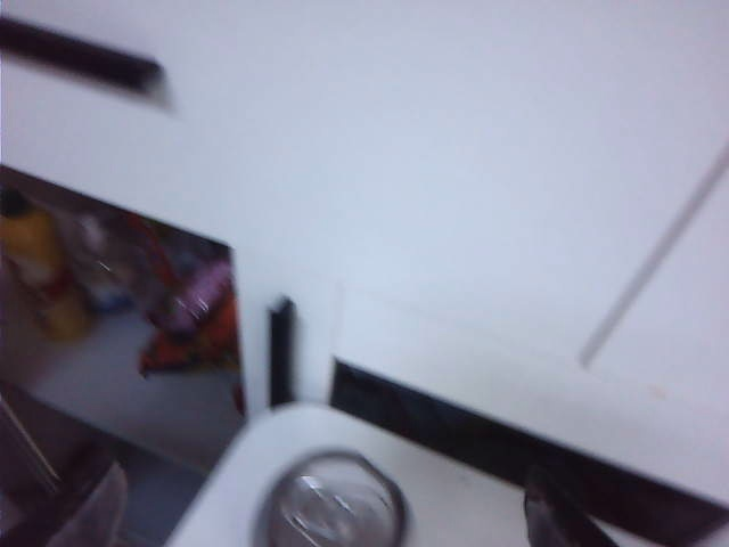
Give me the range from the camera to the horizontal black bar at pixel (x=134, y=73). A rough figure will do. 218 mm.
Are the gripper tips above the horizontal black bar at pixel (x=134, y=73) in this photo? No.
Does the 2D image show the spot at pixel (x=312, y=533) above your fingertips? No.
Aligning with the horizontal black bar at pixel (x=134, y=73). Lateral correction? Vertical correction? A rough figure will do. Left: 94 mm and up: 38 mm.
